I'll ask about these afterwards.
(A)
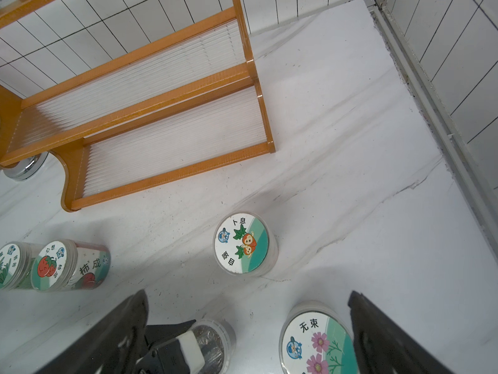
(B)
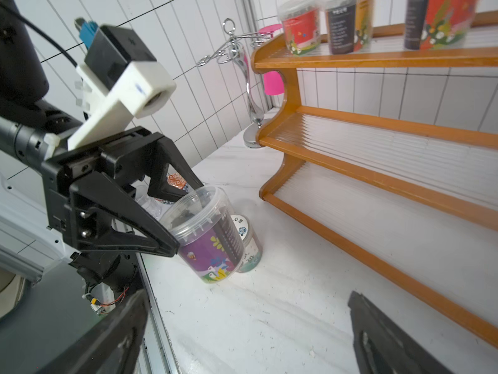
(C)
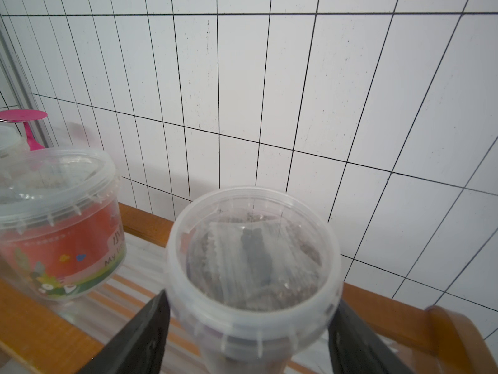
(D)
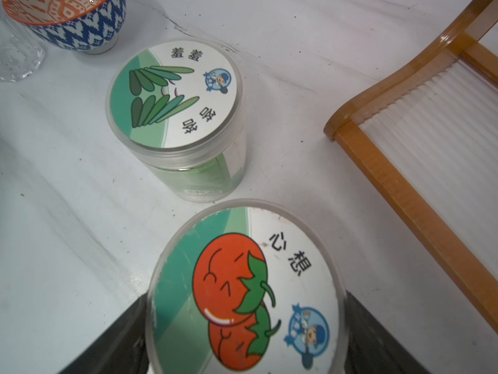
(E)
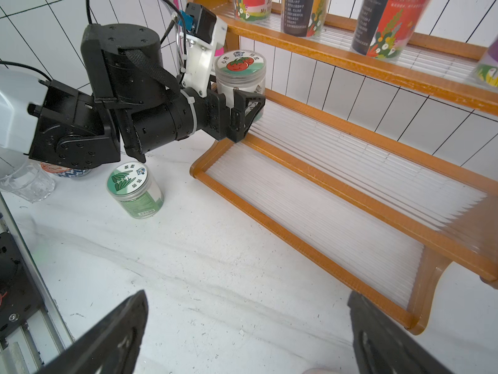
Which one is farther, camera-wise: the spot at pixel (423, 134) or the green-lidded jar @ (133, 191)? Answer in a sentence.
It would be the spot at pixel (423, 134).

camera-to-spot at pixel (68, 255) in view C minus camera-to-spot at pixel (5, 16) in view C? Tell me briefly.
-36.8 centimetres.

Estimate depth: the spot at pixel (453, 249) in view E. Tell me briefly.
Somewhere near 24.5 centimetres.

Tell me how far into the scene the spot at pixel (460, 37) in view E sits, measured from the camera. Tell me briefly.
Roughly 37.5 centimetres from the viewpoint.

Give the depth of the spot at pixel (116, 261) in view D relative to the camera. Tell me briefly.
17.2 centimetres.

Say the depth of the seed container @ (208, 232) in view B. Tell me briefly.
Approximately 15.4 centimetres.

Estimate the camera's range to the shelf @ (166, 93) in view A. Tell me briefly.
32.5 centimetres from the camera.

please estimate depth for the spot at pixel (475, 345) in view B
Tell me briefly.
Maybe 26.9 centimetres.

